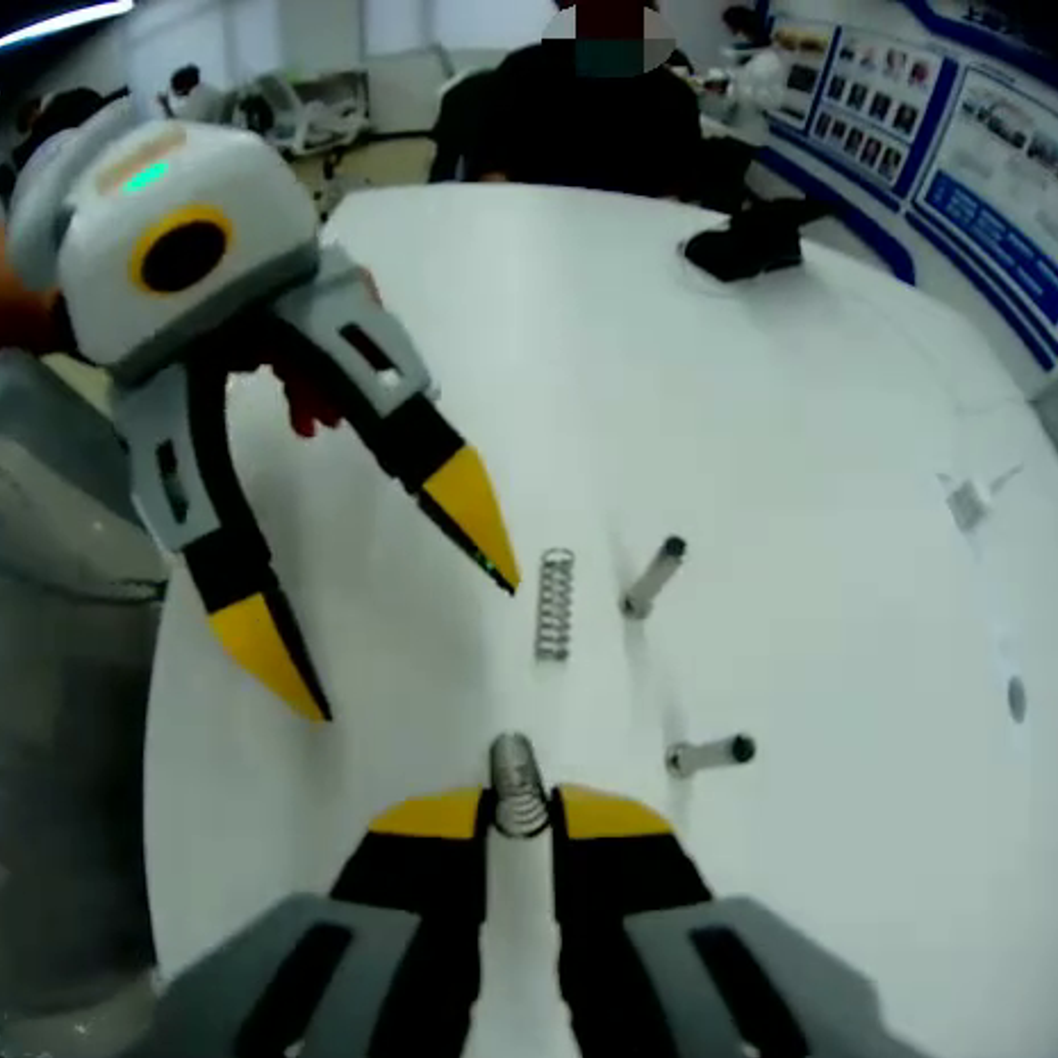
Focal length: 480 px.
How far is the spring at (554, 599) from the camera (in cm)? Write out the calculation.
Real size ≈ 5.6 cm
Endpoints: (553, 661), (556, 549)
Size in the image = √((556 − 553)² + (661 − 549)²) = 112 px
Depth = focal length × real size / size in the image = 480 × 5.6 / 112 = 24.0 cm
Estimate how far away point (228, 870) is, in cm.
15.5
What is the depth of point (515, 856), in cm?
17.4
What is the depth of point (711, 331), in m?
0.349
